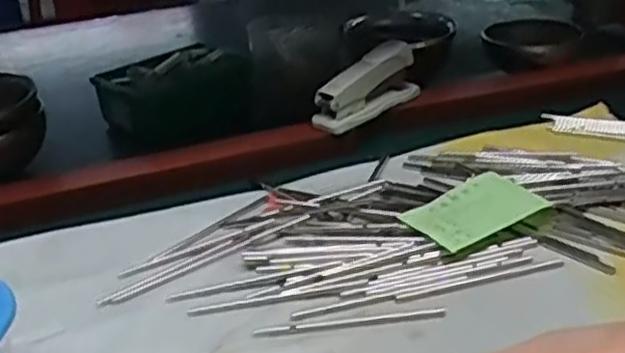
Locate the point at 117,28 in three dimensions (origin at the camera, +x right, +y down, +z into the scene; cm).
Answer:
(-27.6, -21.0, 106.1)

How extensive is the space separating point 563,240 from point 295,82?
1.148ft

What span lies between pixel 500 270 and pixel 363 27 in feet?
1.295

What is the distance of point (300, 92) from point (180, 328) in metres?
0.364

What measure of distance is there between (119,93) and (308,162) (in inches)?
7.95

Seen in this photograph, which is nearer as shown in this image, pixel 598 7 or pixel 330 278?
pixel 330 278

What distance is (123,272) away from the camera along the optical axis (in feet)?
1.720

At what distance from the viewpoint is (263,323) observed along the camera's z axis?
45.7 centimetres

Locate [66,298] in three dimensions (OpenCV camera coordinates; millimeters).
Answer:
(-165, 82, 499)

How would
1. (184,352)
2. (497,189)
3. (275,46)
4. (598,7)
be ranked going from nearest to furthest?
(184,352) < (497,189) < (275,46) < (598,7)

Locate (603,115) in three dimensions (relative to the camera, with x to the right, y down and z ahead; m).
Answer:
(0.267, -0.056, 0.668)

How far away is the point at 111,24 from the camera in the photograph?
1080 mm

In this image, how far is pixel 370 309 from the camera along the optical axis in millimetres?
464

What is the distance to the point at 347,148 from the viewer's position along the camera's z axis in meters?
0.671

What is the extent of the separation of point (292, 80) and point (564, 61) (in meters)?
0.289

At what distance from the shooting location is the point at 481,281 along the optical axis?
1.573 feet

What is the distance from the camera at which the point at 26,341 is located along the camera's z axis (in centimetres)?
46.5

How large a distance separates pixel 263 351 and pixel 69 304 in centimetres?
14.4

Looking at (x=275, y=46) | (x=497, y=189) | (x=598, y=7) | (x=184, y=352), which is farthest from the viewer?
(x=598, y=7)

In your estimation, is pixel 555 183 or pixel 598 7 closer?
pixel 555 183

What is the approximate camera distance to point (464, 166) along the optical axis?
2.018 ft

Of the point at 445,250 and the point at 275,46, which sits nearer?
the point at 445,250

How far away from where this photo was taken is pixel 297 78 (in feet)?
2.505
